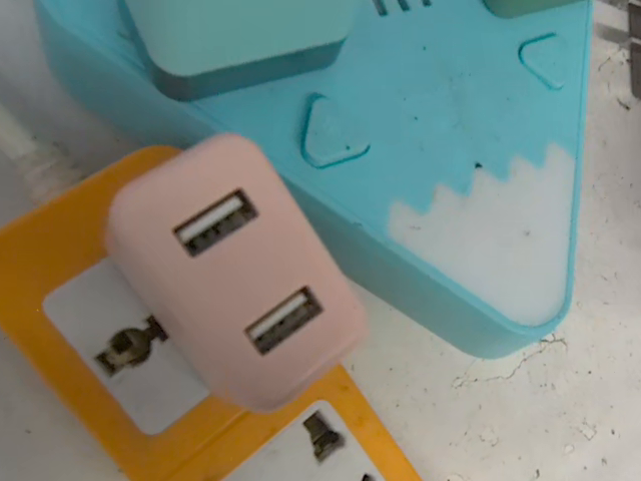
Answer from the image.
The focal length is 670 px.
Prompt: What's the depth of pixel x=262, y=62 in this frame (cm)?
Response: roughly 15.2 cm

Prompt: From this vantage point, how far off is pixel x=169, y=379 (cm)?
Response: roughly 15.8 cm

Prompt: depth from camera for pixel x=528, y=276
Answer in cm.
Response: roughly 16.3 cm

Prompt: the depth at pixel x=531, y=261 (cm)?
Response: roughly 16.4 cm

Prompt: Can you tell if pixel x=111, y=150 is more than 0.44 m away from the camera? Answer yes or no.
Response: no

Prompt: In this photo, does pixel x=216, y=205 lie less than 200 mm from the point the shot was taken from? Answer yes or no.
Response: yes

